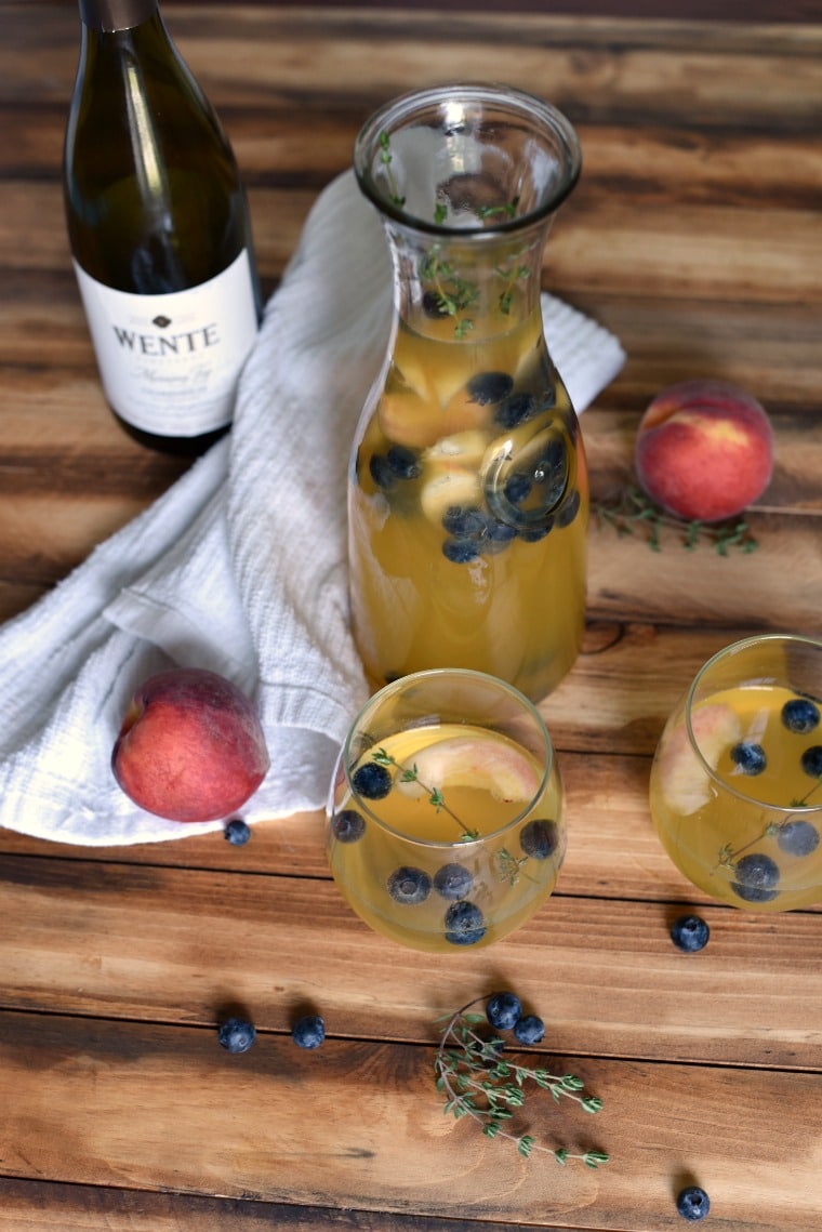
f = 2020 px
What distance is the glass carafe from the camera at, in centimeters? No need to be exact. Just the number. 79
If you measured the longest edge of the peach slice at [472, 769] and of the glass carafe, which would be greater? glass carafe
What is the direct line distance between the glass carafe at [467, 400] and the red and yellow peach at [190, 746], in centimeters? No need to be exact. Just the number. 19
